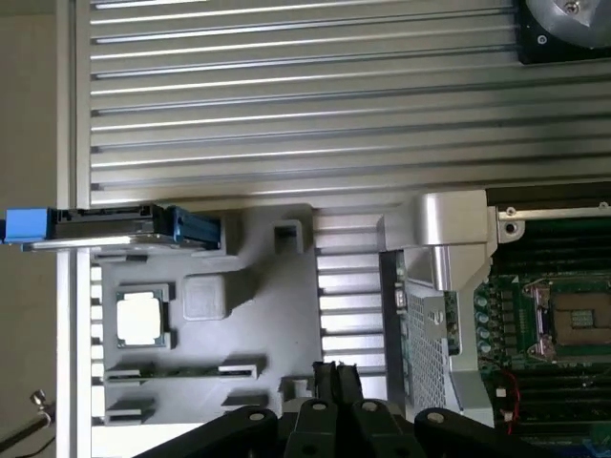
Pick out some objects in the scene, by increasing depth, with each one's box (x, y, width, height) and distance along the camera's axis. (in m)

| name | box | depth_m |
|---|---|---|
| blue and black connector module | [0, 204, 221, 46] | 0.227 |
| green computer motherboard | [474, 219, 137, 239] | 0.343 |
| square CPU chip | [116, 290, 53, 58] | 0.359 |

